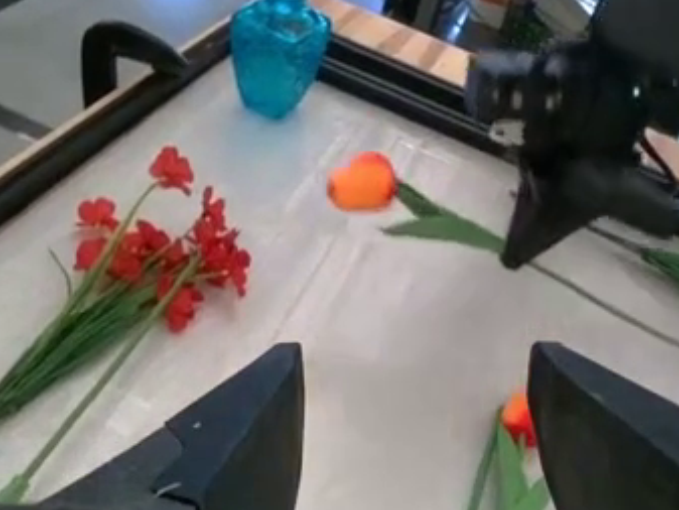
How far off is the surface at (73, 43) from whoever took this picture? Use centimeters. 210.9 cm.
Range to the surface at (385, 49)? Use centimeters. 74.9 cm.
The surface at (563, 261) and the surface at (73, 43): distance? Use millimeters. 1987 mm.
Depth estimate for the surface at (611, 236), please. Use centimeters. 59.5 cm.
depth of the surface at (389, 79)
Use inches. 27.3 in.
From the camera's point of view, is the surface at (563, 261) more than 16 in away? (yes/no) Yes.
